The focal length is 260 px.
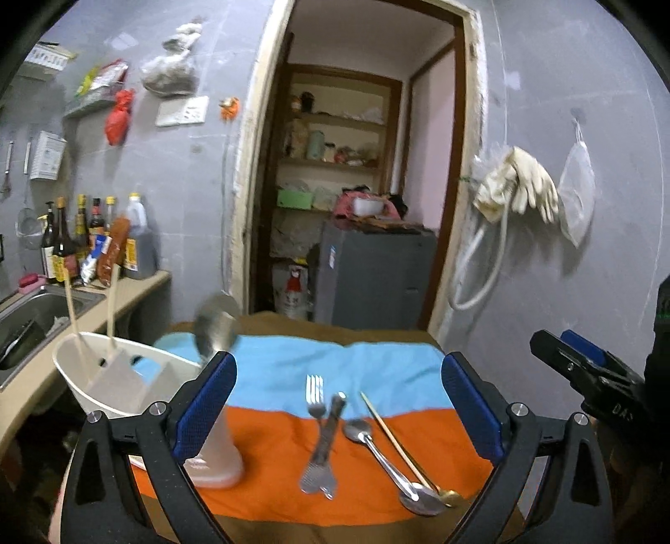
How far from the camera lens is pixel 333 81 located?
1.588m

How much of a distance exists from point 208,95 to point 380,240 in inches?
35.41

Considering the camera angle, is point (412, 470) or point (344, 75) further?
point (344, 75)

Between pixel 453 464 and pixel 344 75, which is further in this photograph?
pixel 344 75

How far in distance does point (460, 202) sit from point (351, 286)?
23.85 inches

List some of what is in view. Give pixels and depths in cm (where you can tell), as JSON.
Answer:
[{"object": "doorway", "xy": [356, 188]}, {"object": "grey cabinet", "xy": [373, 276], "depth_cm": 117.5}, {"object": "hose", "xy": [503, 240], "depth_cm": 63.6}, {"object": "sink", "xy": [25, 318]}, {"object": "white utensil holder", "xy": [109, 376]}, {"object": "gold-tipped chopstick", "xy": [398, 444], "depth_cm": 26.2}]

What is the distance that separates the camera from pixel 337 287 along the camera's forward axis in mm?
1156

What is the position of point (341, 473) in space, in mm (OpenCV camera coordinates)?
(5, 204, 220)

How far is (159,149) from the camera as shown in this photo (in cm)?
56.1

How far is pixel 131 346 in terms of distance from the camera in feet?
0.582

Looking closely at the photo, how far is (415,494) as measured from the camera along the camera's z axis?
0.621 feet

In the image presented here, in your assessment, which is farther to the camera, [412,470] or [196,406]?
[412,470]

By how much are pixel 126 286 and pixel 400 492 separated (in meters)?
0.758

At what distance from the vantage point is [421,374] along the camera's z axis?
38.7cm

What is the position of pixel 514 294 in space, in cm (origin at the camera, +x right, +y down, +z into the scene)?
(55.0, 3.8, 65.8)

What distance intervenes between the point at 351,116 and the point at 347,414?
2.004 m

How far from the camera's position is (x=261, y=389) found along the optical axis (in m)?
0.317

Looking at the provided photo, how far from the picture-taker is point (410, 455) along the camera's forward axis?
0.249 meters
